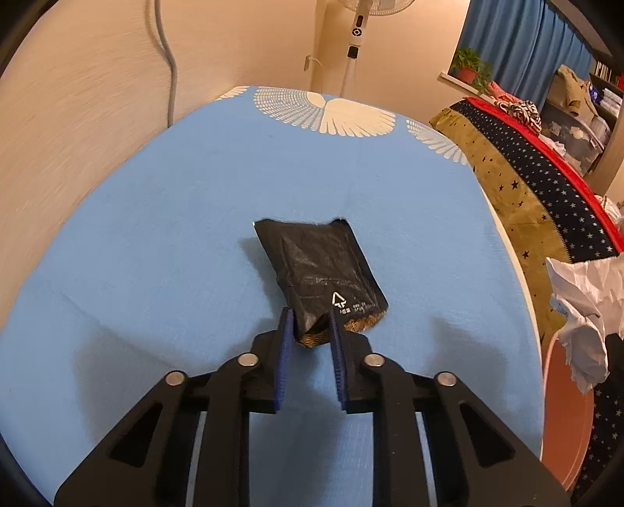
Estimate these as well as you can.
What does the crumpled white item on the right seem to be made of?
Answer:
It looks like thin paper or tissue.
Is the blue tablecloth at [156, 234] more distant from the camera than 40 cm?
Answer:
no
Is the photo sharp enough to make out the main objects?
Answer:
Yes, the main objects are reasonably clear.
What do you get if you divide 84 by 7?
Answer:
84 divided by 7 is 12.
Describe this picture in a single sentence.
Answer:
A black two-fingered gripper reaches toward a small dark packet on a blue surface, with a patterned bedspread, a fan and a curtained window in the background.
